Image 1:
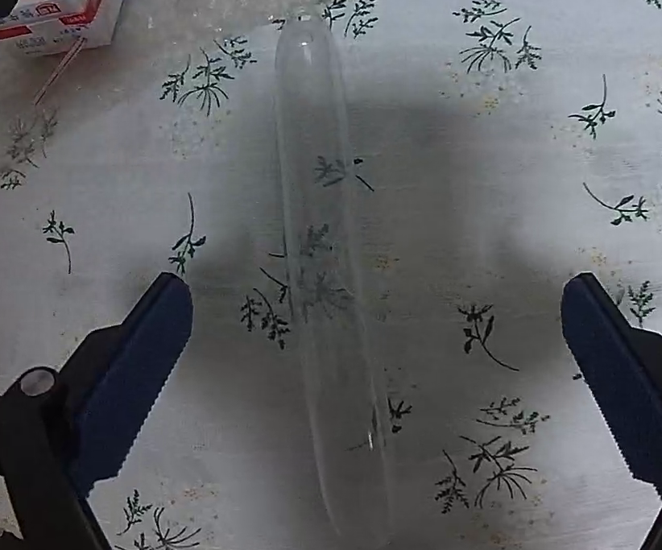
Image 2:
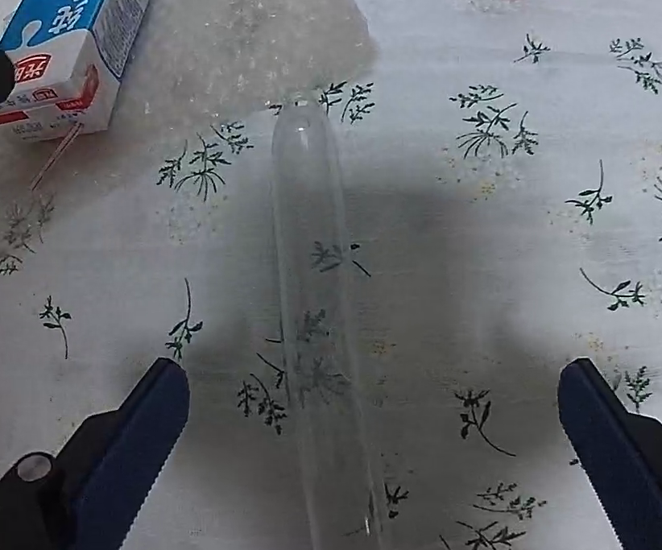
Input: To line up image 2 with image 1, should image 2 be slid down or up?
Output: up
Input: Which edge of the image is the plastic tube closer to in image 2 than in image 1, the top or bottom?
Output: bottom
